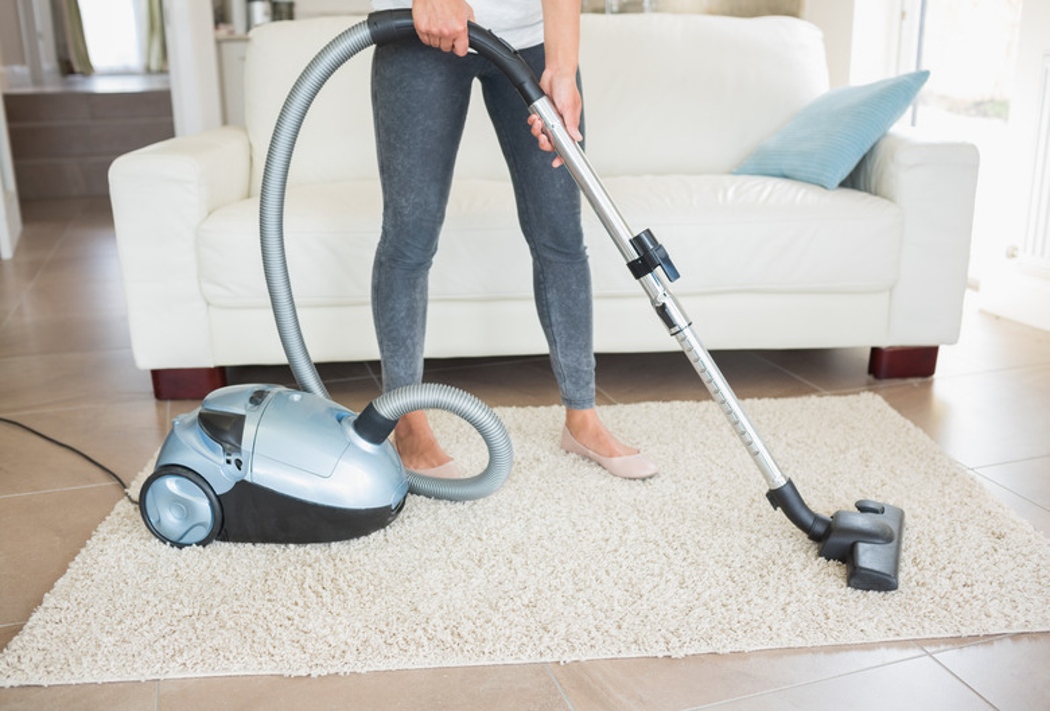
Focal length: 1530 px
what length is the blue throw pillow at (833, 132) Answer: 0.49 m
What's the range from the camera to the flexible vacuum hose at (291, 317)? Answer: 2.65 m
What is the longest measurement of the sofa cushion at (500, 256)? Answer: 1.50 m
